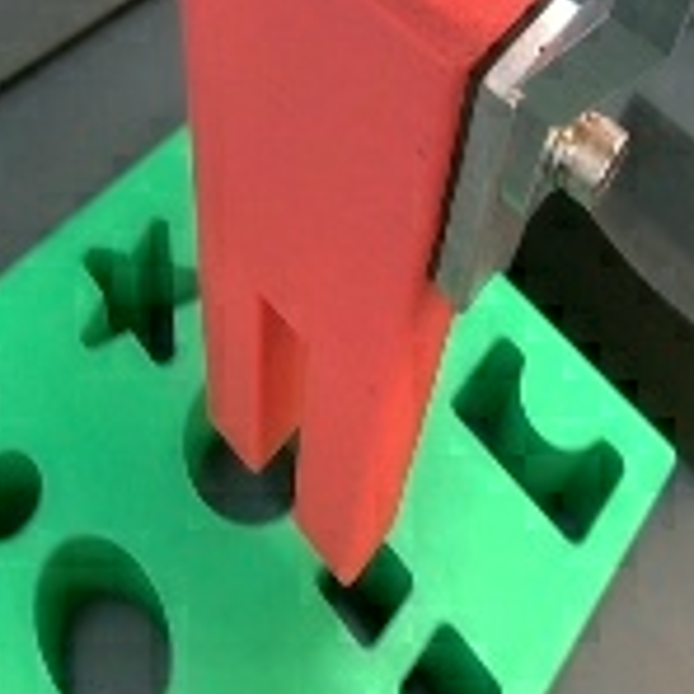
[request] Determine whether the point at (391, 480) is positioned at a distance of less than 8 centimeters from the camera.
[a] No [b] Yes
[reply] a
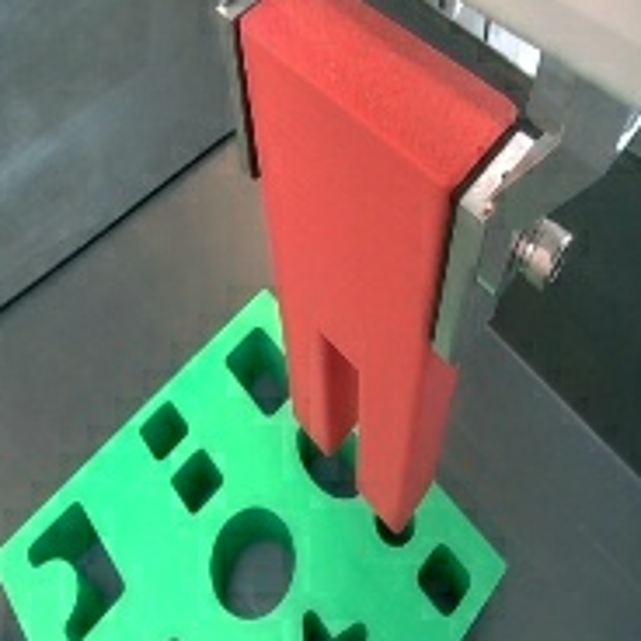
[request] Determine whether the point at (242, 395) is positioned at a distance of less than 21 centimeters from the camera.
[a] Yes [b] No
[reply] b
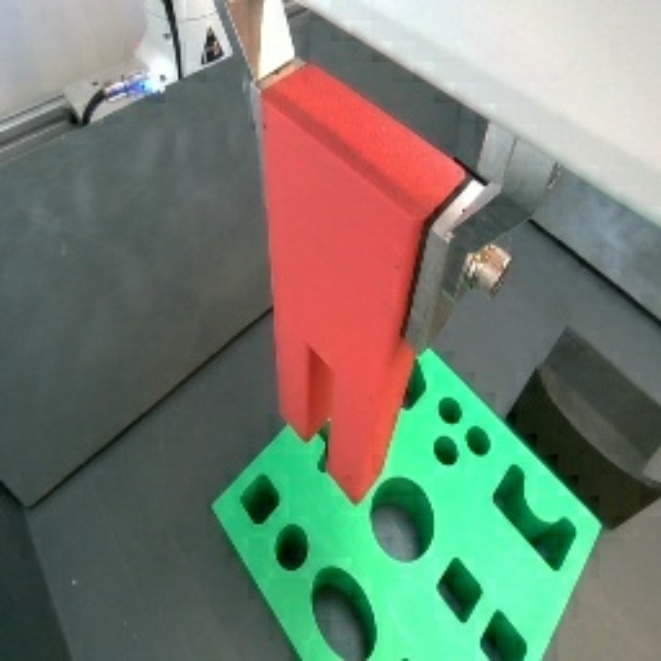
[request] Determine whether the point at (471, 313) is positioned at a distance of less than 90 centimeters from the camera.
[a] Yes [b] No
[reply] a
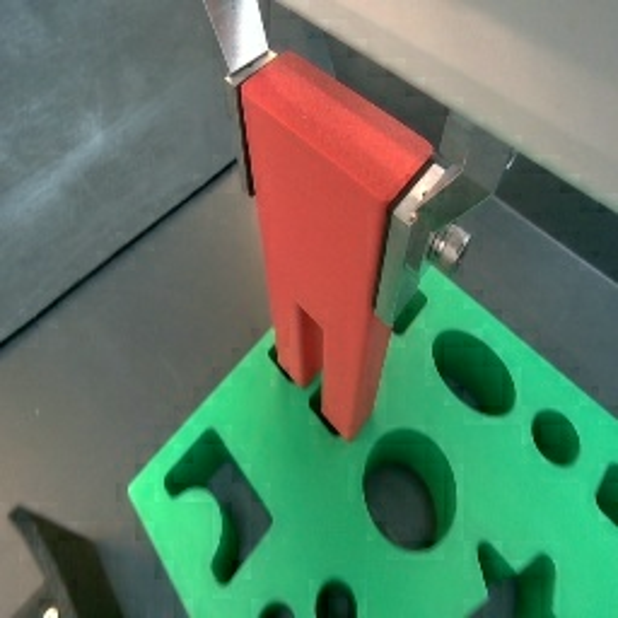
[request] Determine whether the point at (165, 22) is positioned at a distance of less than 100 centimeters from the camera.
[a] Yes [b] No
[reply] a
